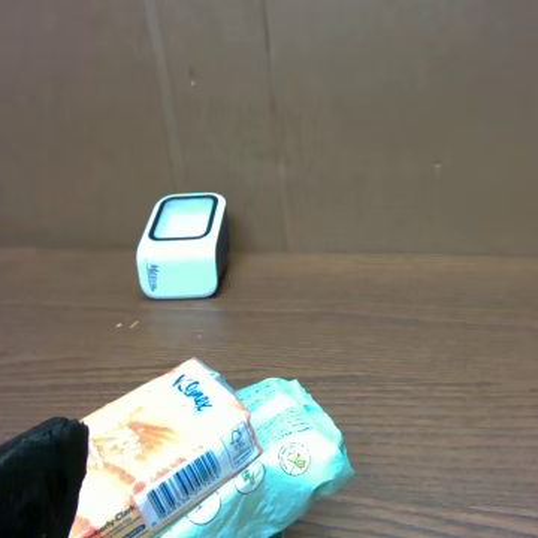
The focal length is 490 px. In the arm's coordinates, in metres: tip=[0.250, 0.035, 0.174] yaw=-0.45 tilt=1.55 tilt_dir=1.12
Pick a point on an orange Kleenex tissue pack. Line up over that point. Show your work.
Orange Kleenex tissue pack: pixel (175, 443)
Spot straight below the gripper: below the image
Offset right in the image: about -0.056 m
Offset up in the image: about 0.061 m
Image right, in the arm's axes = (cos(yaw), sin(yaw)) = (cos(-0.45), sin(-0.45)) = (0.900, -0.435)
Image up, in the arm's axes = (-sin(yaw), cos(yaw)) = (0.435, 0.900)
Move = offset right * image right + offset up * image up = -0.056 * (0.900, -0.435) + 0.061 * (0.435, 0.900) = (-0.024, 0.079) m
Target = tip + move = (0.250, 0.035) + (-0.024, 0.079) = (0.226, 0.114) m
Length of the move = sqrt((-0.024)^2 + 0.079^2) = 0.083 m
Lined up before the move (within 0.02 m)? 0.083 >= 0.02, so no
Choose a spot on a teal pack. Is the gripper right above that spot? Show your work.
Teal pack: pixel (301, 470)
Spot straight below the gripper: below the image
Offset right in the image: about -0.011 m
Offset up in the image: about 0.065 m
Image right, in the arm's axes = (cos(yaw), sin(yaw)) = (cos(-0.45), sin(-0.45)) = (0.900, -0.435)
Image up, in the arm's axes = (-sin(yaw), cos(yaw)) = (0.435, 0.900)
Move = offset right * image right + offset up * image up = -0.011 * (0.900, -0.435) + 0.065 * (0.435, 0.900) = (0.018, 0.063) m
Target = tip + move = (0.250, 0.035) + (0.018, 0.063) = (0.268, 0.098) m
Length of the move = sqrt(0.018^2 + 0.063^2) = 0.066 m
Lined up (within 0.02 m)? 0.066 >= 0.02, so no
